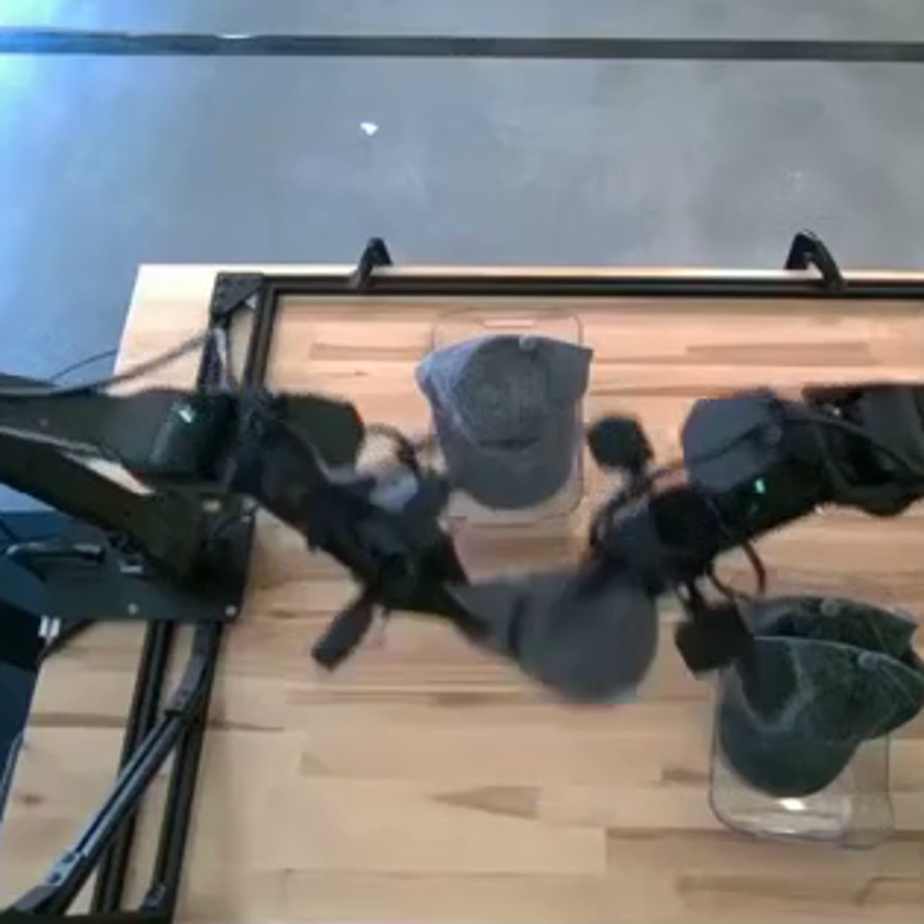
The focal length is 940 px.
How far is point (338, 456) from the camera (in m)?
0.59
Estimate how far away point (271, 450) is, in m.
0.58
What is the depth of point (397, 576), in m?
0.66
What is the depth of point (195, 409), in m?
0.64
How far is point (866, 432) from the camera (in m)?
0.59
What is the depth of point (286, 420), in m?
0.59
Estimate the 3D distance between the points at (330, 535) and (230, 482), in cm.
7.9
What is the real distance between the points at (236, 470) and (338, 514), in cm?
7.4
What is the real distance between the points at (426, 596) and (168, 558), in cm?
37.2
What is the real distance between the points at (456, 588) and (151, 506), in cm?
38.4
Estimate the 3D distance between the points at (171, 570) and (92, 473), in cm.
12.8
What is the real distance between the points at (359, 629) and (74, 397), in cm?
26.1
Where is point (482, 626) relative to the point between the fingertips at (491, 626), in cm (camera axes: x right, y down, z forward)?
-0.6, -0.1, -0.6
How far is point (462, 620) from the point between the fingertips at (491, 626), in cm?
2.3
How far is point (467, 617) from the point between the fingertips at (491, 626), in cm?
2.3
